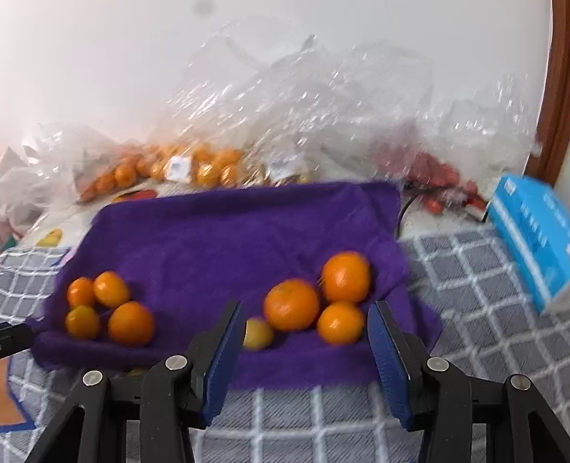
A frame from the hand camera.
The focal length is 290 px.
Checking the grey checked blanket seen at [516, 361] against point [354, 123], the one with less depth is the grey checked blanket seen at [516, 361].
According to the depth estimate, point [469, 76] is 35.7 centimeters from the camera.
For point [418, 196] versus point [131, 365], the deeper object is point [418, 196].
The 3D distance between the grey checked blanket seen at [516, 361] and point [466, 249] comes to 13.2 centimeters.
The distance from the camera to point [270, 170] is 37.1 centimeters.
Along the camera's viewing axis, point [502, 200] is 26.2 centimeters out.
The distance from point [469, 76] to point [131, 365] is 57.1 centimeters.
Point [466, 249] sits 26.4 centimeters from the camera.
